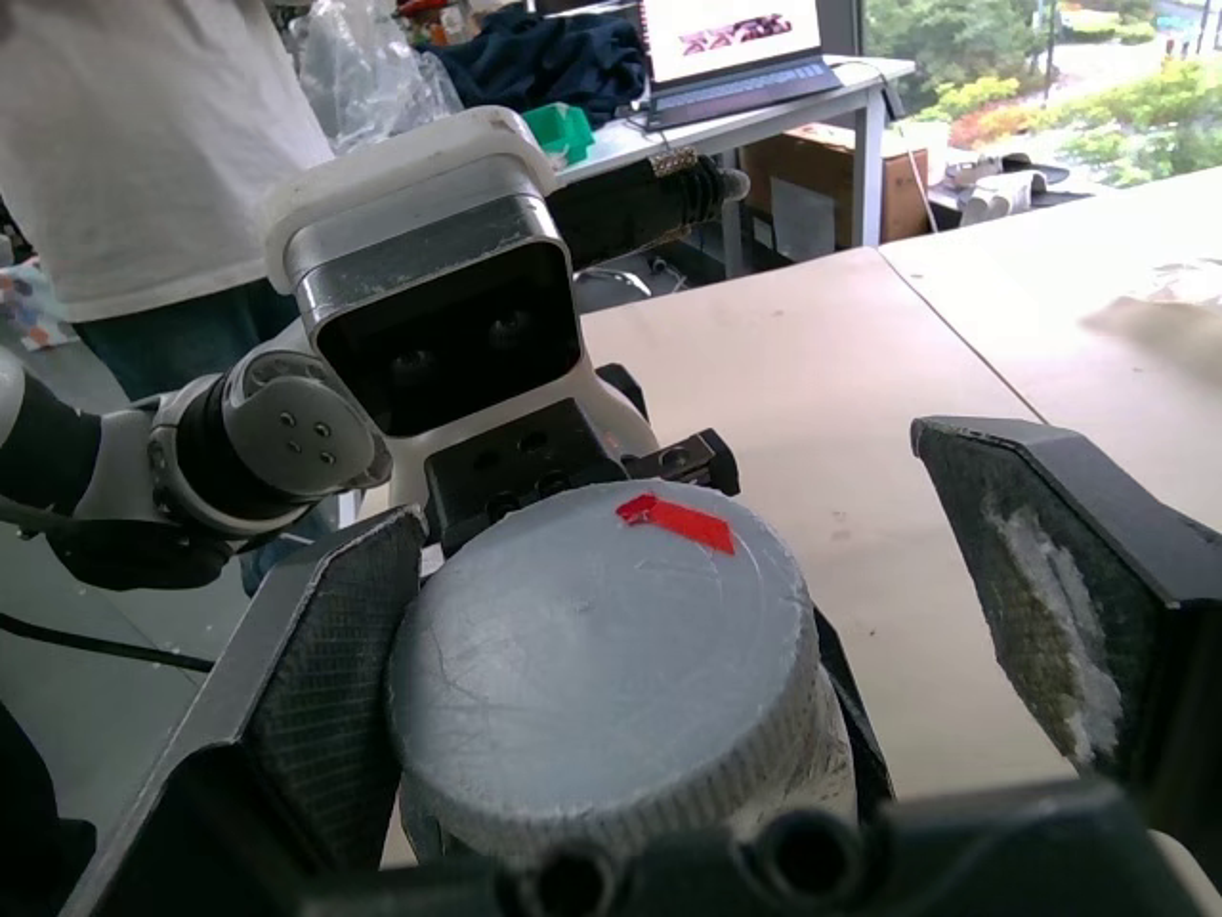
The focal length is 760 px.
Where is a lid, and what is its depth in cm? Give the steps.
Location: (602, 669)
Edges: (389, 700), (818, 640)
Apparent size = √((818 − 389)² + (700 − 640)²) = 433 px
Physical size ≈ 4.5 cm
Distance = focal length × physical size / apparent size = 760 × 4.5 / 433 = 7.9 cm
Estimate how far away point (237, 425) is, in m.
0.251
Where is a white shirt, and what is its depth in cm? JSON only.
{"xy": [163, 155], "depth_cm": 88.9}
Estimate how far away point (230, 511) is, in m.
0.276
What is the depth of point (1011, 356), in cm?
46.6
